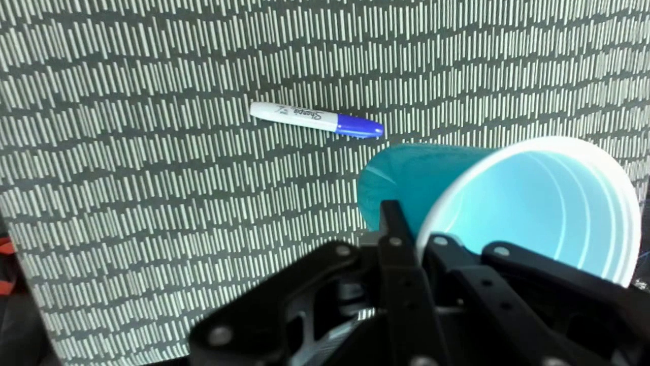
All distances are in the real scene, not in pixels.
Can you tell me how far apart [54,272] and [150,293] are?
9.2 centimetres

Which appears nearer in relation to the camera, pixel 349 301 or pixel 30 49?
pixel 349 301

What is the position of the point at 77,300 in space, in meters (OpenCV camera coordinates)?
(-0.260, 0.120, 0.387)

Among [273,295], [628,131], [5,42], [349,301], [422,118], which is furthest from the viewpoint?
[628,131]

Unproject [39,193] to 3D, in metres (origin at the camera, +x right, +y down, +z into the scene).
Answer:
(-0.269, 0.009, 0.347)

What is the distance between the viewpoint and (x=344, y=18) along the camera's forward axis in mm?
356

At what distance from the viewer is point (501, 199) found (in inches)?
8.13

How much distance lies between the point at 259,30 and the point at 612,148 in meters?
0.456

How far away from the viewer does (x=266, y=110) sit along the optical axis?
355mm

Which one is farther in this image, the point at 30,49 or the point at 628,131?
the point at 628,131

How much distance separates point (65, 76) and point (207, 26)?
0.129 metres

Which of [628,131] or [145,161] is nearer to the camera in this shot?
[145,161]

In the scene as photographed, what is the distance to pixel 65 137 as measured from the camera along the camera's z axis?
0.337m

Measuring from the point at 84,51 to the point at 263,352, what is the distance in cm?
33.9

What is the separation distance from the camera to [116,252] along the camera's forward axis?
1.245 feet

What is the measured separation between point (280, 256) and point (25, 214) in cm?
24.6

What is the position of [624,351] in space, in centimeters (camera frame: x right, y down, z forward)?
(7.2, 4.0, 9.0)

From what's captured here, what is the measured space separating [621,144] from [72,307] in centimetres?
67.2

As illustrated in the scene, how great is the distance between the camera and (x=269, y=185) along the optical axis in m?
0.391

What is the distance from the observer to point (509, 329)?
0.258 ft

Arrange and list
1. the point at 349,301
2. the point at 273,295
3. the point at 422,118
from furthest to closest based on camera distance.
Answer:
the point at 422,118
the point at 349,301
the point at 273,295

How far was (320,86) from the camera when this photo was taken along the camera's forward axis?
371mm

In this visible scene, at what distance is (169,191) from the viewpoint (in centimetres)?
37.1
